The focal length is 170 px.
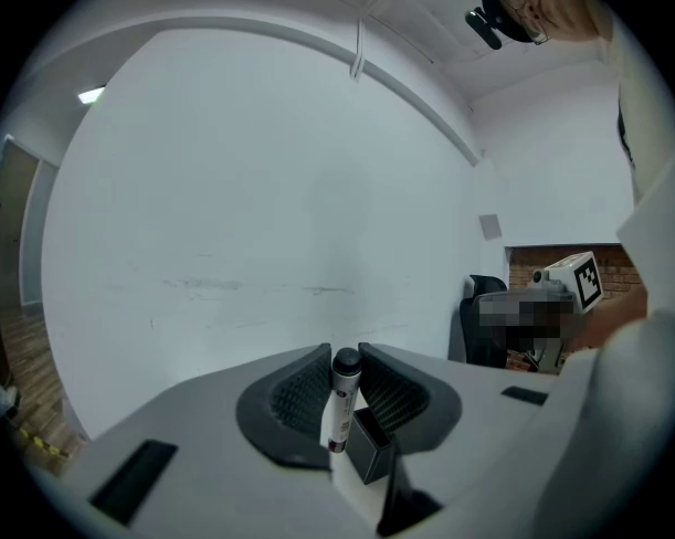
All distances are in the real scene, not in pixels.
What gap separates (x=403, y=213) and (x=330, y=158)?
13.81 inches

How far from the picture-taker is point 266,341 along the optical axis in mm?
412

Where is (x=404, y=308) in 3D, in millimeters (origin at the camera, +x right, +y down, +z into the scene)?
(273, 161, 641)

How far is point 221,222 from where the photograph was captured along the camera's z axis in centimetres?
35.2

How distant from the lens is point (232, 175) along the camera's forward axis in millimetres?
352

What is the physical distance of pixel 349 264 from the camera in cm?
51.5

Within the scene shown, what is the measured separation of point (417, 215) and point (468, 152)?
3.298ft

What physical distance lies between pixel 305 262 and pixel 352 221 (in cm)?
20.1

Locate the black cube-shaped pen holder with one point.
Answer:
(370, 452)

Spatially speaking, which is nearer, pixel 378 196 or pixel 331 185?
pixel 331 185

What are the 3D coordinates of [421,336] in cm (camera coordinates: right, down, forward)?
(39.4, 31.9, 70.9)

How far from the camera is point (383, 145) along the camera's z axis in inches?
22.44

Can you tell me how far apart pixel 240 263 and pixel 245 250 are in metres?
0.035

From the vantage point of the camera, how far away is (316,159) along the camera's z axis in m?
0.450

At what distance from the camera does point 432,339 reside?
2.484ft

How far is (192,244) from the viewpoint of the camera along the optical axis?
324mm

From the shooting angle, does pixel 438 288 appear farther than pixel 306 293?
Yes

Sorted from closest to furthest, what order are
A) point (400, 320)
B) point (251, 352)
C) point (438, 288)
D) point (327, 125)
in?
point (251, 352), point (327, 125), point (400, 320), point (438, 288)
